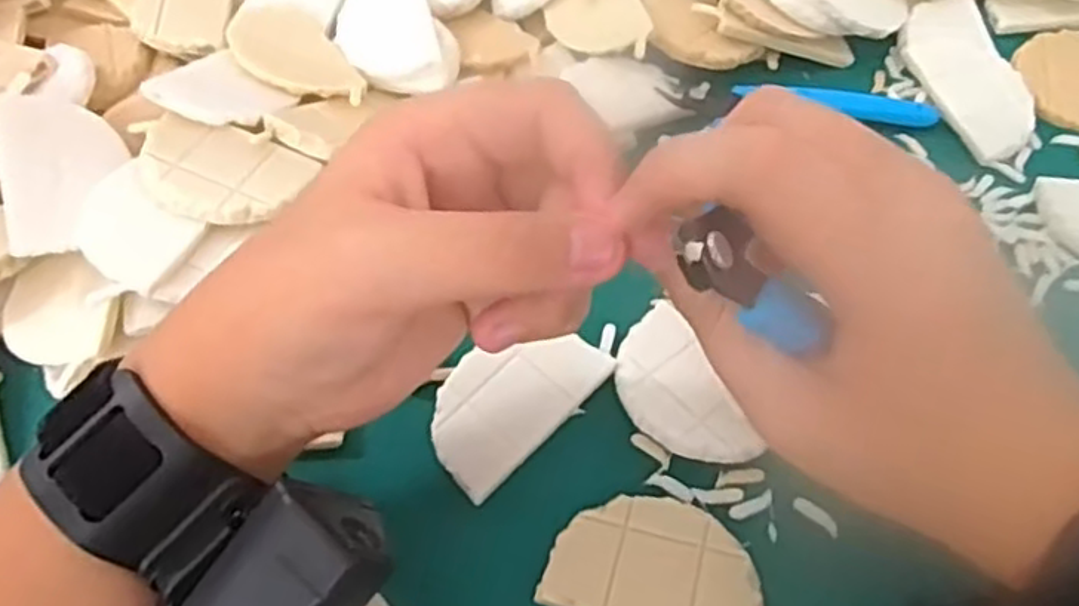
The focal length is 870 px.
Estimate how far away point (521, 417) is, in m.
0.31
